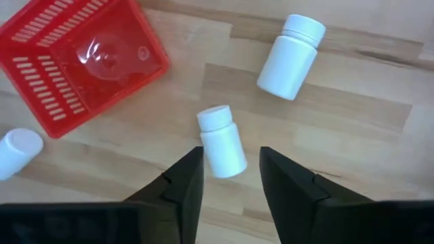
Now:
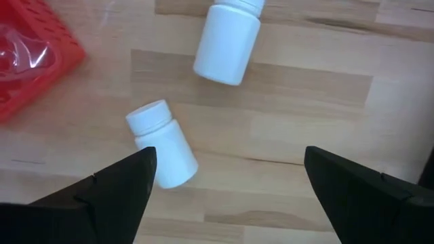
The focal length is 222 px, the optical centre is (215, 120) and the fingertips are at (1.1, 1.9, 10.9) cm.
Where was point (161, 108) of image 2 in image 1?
[226, 112]
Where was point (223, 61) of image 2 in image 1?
[283, 80]
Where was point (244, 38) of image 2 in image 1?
[303, 63]
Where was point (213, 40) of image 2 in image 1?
[278, 63]
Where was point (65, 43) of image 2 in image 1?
[163, 55]
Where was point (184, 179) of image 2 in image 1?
[234, 173]
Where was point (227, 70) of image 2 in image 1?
[285, 87]
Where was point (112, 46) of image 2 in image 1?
[192, 59]
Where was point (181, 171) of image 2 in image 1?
[234, 165]
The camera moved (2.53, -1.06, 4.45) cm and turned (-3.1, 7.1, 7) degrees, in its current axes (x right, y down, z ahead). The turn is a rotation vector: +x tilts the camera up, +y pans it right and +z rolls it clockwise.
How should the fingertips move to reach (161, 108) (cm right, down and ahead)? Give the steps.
Same point in image 1: (226, 112)
Lens distortion: small
With the camera's turn undone = (226, 112) rotated by (3.1, -7.1, -7) degrees = (197, 100)
Parallax in x = 197 - 161 = 36 px
Pixels from centre = 197 - 215 = -18 px
Depth = (focal length * move right - pixels from centre * move ahead) / parallax = (222 * 2.53 - (-18) * 4.45) / 36 = (561.66 - (-80.1)) / 36 = 641.76 / 36 = 17.8 cm
Right of the camera = (x - centre x) * depth / focal length = (161 - 215) * 17.8 / 222 = -4.3 cm
Down from the camera = (y - centre y) * depth / focal length = (108 - 120) * 17.8 / 222 = -1.0 cm
From the fingertips = (right, down, depth) - fingertips = (-4.3, -1.0, 17.8) - (1.1, 1.9, 10.9) = (-5.4, -2.9, 6.9) cm
Between the fingers? no
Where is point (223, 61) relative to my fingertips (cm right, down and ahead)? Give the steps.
Same point in image 1: (283, 80)
Lens distortion: small
With the camera's turn undone = (283, 80) rotated by (3.1, -7.1, -7) degrees = (249, 63)
Parallax in x = 249 - 223 = 26 px
Pixels from centre = 249 - 215 = 34 px
Depth = (focal length * move right - pixels from centre * move ahead) / parallax = (222 * 2.53 - 34 * 4.45) / 26 = (561.66 - 151.3) / 26 = 410.36 / 26 = 15.8 cm
Right of the camera = (x - centre x) * depth / focal length = (223 - 215) * 15.8 / 222 = 0.6 cm
Down from the camera = (y - centre y) * depth / focal length = (61 - 120) * 15.8 / 222 = -4.2 cm
From the fingertips = (right, down, depth) - fingertips = (0.6, -4.2, 15.8) - (1.1, 1.9, 10.9) = (-0.5, -6.1, 4.9) cm
Between the fingers? no
